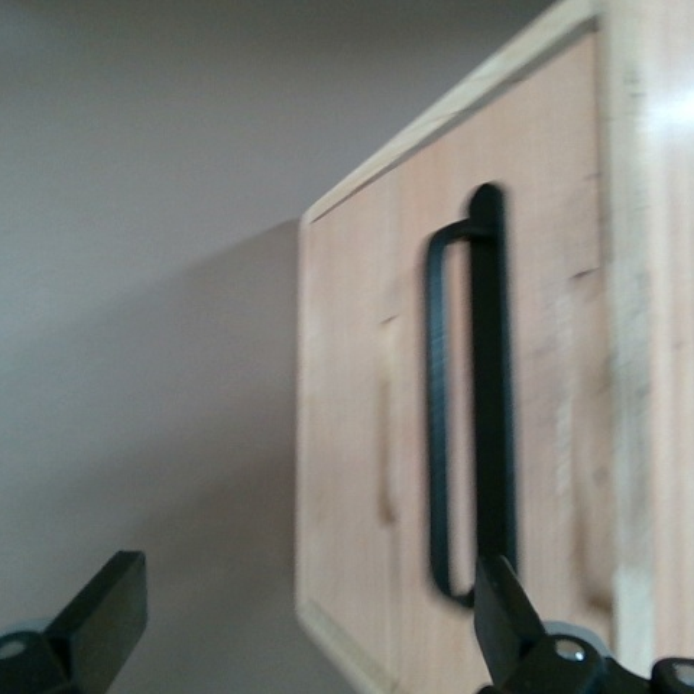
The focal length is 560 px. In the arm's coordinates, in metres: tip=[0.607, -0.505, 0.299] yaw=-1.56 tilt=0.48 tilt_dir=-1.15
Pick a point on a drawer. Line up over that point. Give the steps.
Drawer: at (359, 434)
Where the gripper would land: (170, 435)
Gap right in the image ~ 0.097 m
Gap up in the image ~ 0.006 m
Image right, in the arm's axes = (cos(yaw), sin(yaw)) = (cos(-1.56), sin(-1.56)) = (0.011, -1.000)
Image up, in the arm's axes = (-sin(yaw), cos(yaw)) = (1.000, 0.011)
Move = gap right * image right + gap up * image up = 0.097 * (0.011, -1.000) + 0.006 * (1.000, 0.011) = (0.007, -0.097) m
Goal = tip + move = (0.607, -0.505) + (0.007, -0.097) = (0.614, -0.602) m
Distance to move = sqrt(0.007**2 + (-0.097)**2) = 0.097 m
Lined up already (within 0.02 m)? 0.097 >= 0.02, so no
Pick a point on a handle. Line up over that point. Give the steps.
Handle: at (480, 391)
Where the gripper would land: (170, 435)
Gap right in the image ~ 0.078 m
Gap up in the image ~ 0.039 m
Image right, in the arm's axes = (cos(yaw), sin(yaw)) = (cos(-1.56), sin(-1.56)) = (0.011, -1.000)
Image up, in the arm's axes = (-sin(yaw), cos(yaw)) = (1.000, 0.011)
Move = gap right * image right + gap up * image up = 0.078 * (0.011, -1.000) + 0.039 * (1.000, 0.011) = (0.040, -0.078) m
Goal = tip + move = (0.607, -0.505) + (0.040, -0.078) = (0.647, -0.583) m
Distance to move = sqrt(0.040**2 + (-0.078)**2) = 0.088 m
Lined up already (within 0.02 m)? 0.088 >= 0.02, so no
